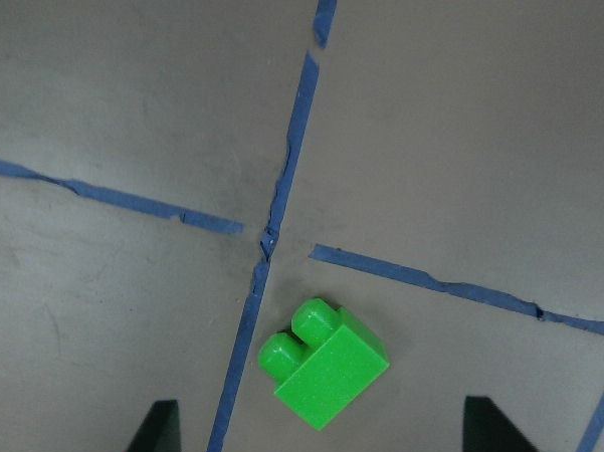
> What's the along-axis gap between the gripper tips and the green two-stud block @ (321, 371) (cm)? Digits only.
11.3
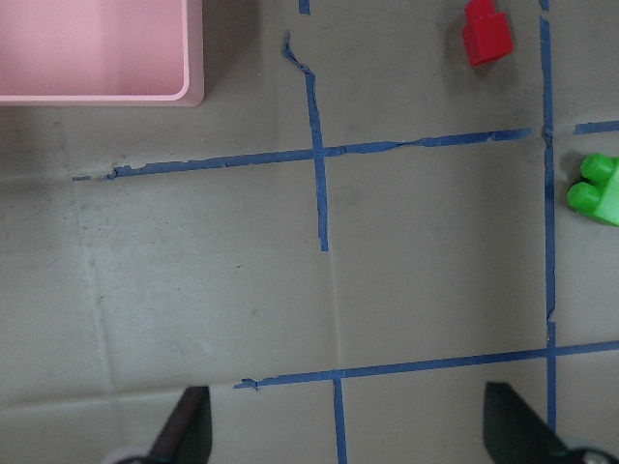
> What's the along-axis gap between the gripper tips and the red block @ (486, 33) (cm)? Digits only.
27.7
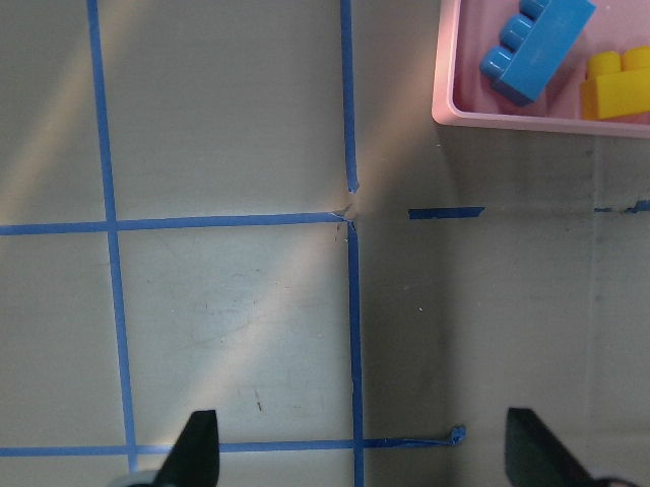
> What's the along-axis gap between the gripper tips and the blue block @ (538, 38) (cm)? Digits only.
27.3
